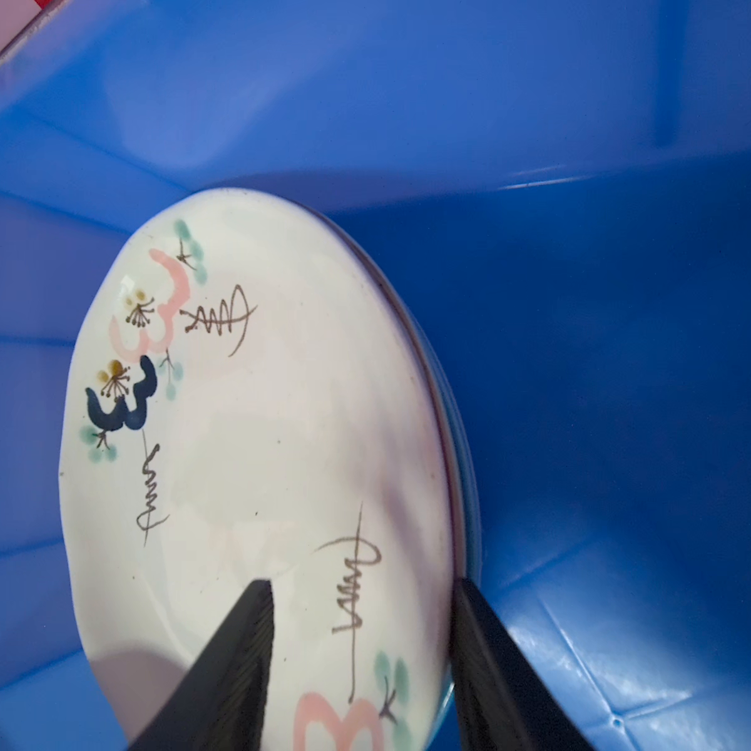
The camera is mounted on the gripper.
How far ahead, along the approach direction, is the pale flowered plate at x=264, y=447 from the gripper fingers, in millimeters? 58mm
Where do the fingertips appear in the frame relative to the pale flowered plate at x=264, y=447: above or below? below
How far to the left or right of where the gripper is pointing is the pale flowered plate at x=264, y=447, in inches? left by 1.2in
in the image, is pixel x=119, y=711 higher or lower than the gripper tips lower
